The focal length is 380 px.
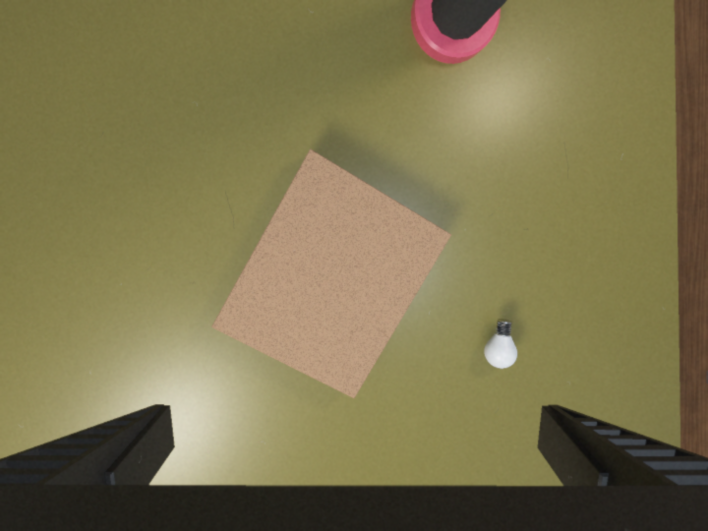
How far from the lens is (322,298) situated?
0.40 m

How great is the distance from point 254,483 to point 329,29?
51.8cm

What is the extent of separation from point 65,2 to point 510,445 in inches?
27.14

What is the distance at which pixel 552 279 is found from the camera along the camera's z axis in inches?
18.04

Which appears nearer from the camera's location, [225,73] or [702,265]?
[225,73]

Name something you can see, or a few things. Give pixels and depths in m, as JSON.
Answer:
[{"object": "box", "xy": [330, 275], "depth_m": 0.392}, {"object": "bulb", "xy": [501, 346], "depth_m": 0.430}]

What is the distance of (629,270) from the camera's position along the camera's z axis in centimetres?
46.7

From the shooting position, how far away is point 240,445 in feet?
1.47

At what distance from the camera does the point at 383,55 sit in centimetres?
40.3

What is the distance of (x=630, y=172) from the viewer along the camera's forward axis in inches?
17.69

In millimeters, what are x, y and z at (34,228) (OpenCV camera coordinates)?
(-328, -38, 392)

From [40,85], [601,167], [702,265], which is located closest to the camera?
[40,85]

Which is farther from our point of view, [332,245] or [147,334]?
[147,334]

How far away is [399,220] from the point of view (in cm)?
39.1

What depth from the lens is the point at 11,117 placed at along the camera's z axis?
37.5 centimetres

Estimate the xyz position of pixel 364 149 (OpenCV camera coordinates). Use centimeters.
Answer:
(1.1, -12.6, 41.4)

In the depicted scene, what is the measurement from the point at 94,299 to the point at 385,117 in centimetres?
36.9

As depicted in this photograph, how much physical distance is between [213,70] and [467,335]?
404 millimetres
